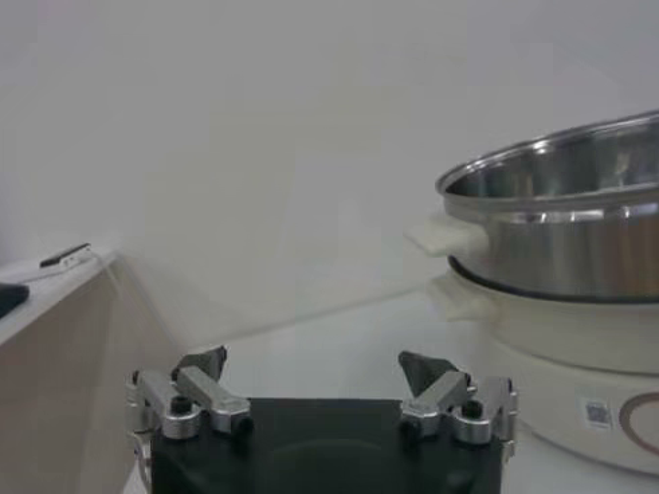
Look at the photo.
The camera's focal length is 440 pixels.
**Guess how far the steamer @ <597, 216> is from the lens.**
Roughly 0.284 m.

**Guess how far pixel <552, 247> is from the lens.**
Roughly 0.308 m.

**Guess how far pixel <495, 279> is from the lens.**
Roughly 0.358 m.

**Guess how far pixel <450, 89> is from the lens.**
Roughly 0.665 m.

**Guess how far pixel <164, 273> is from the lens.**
Roughly 0.711 m.

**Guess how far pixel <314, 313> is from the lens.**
Roughly 0.740 m.

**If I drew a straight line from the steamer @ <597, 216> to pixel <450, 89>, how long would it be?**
Roughly 0.437 m.

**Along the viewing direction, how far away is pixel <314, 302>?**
Roughly 0.737 m.

